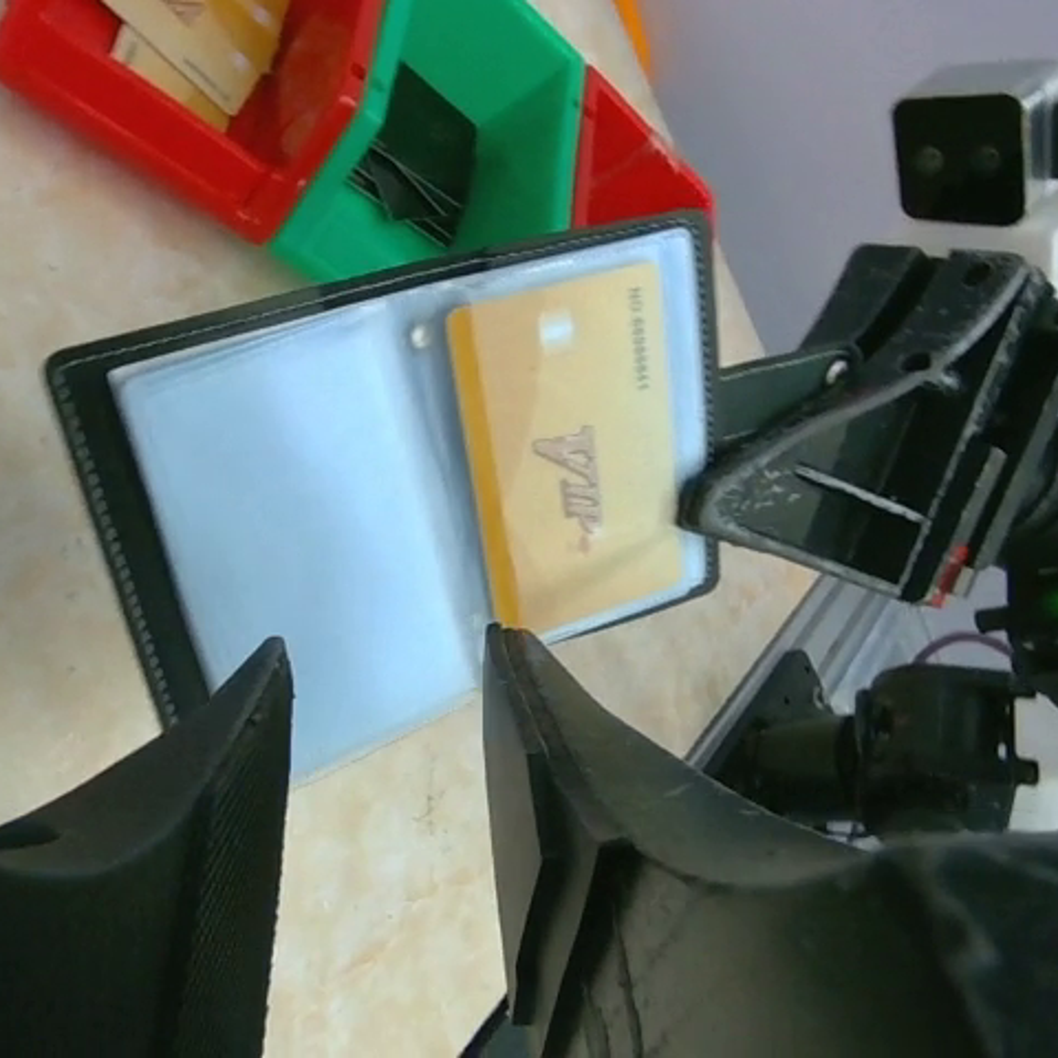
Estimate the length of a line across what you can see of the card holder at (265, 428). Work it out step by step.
True size ~ 10.1 cm
Edge pixels: (371, 276), (474, 688)
Size in the image = sqrt((474 - 371)**2 + (688 - 276)**2) = 425 px
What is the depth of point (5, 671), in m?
0.315
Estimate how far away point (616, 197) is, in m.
0.551
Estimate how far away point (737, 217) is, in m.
0.764
